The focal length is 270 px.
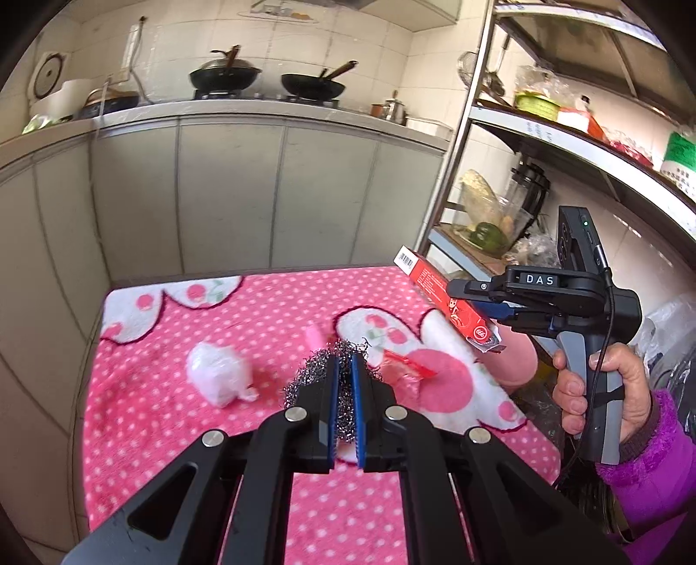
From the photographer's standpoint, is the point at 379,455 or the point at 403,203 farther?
the point at 403,203

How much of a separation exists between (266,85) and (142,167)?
2.751ft

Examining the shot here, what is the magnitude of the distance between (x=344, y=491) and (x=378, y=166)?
3.748 ft

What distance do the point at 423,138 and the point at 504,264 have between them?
0.756m

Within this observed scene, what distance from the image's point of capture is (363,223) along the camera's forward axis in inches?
48.21

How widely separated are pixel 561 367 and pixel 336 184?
3.442 ft

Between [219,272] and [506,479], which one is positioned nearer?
[506,479]

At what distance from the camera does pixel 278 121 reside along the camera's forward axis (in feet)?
2.607

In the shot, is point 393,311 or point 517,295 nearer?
point 517,295

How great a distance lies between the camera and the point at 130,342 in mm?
252

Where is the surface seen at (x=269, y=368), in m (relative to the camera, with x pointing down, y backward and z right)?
(0.084, -0.290, -0.087)

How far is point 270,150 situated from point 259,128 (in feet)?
0.324

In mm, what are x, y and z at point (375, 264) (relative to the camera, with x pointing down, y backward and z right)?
(-166, -1419, 157)

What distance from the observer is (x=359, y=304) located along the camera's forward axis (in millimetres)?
418

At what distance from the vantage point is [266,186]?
3.081 feet

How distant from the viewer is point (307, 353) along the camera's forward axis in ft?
1.051

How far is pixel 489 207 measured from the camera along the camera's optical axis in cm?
64.0

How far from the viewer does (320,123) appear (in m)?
0.854

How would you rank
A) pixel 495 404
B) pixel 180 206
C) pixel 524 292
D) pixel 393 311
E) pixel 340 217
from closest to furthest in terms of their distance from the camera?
1. pixel 524 292
2. pixel 495 404
3. pixel 393 311
4. pixel 180 206
5. pixel 340 217

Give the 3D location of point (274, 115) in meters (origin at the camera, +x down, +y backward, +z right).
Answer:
(-0.641, -0.771, -0.256)

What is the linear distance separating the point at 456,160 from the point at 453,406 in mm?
646

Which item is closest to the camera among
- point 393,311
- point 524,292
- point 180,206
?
point 524,292

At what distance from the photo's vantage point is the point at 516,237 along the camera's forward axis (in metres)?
0.630
